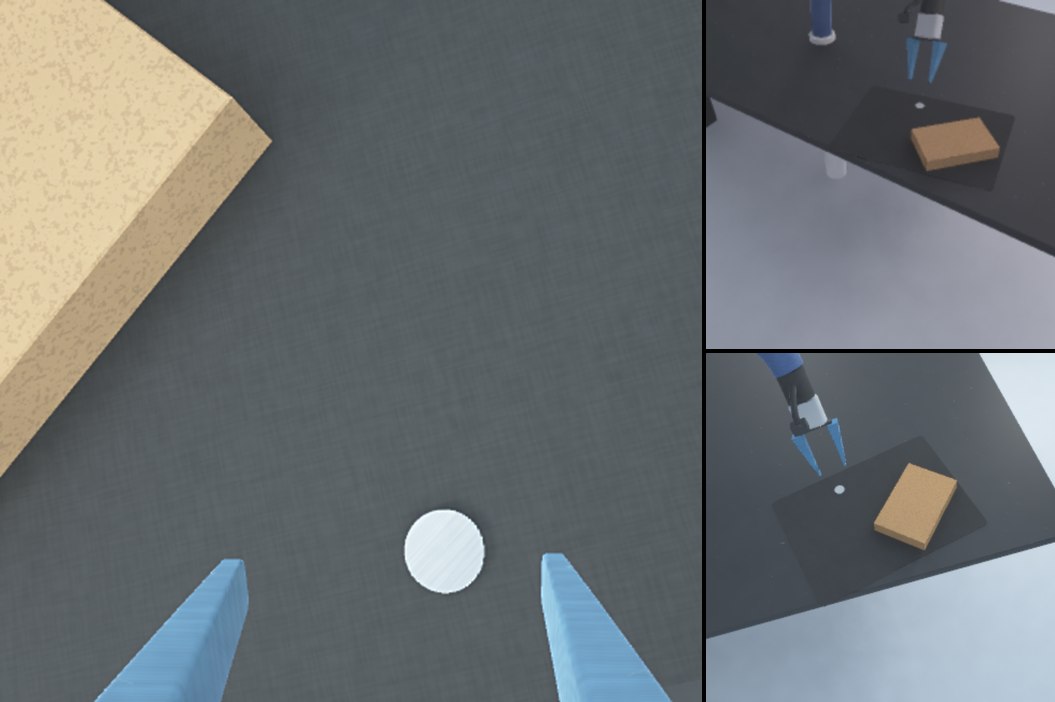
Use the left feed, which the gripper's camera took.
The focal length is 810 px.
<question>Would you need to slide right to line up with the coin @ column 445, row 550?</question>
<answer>Yes.</answer>
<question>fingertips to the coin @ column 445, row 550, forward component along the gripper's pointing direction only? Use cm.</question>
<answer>7.1cm.</answer>
